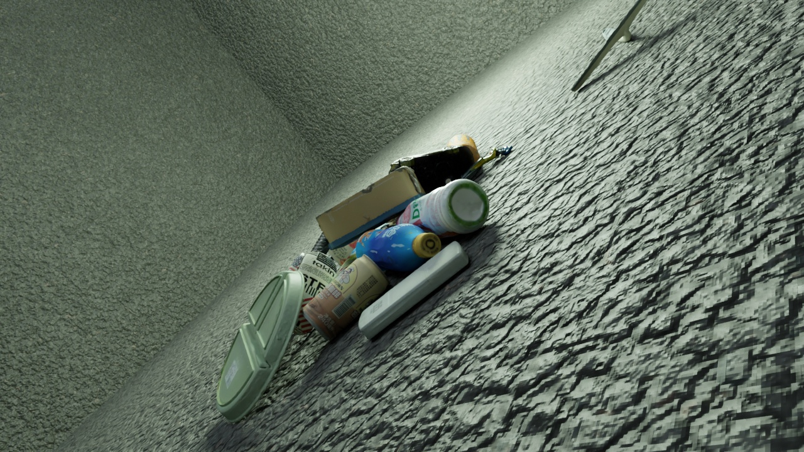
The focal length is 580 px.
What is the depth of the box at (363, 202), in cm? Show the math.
Endpoints: (324, 235), (417, 178)
Physical size ~ 17.2 cm
Size in pixels = sqrt((417 - 324)**2 + (235 - 178)**2) = 109 px
Depth = focal length * physical size / size in pixels = 580 * 17.2 / 109 = 91.5 cm
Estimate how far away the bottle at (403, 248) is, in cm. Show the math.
Endpoints: (354, 248), (441, 248)
Physical size ~ 11.8 cm
Size in pixels = 441 - 354 = 87 px
Depth = focal length * physical size / size in pixels = 580 * 11.8 / 87 = 78.7 cm
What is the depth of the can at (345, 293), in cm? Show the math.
Endpoints: (313, 327), (377, 265)
Physical size ~ 12.1 cm
Size in pixels = sqrt((377 - 313)**2 + (327 - 265)**2) = 89 px
Depth = focal length * physical size / size in pixels = 580 * 12.1 / 89 = 78.9 cm
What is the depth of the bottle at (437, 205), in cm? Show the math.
Endpoints: (397, 223), (480, 186)
Physical size ~ 12.5 cm
Size in pixels = sqrt((480 - 397)**2 + (223 - 186)**2) = 91 px
Depth = focal length * physical size / size in pixels = 580 * 12.5 / 91 = 79.7 cm
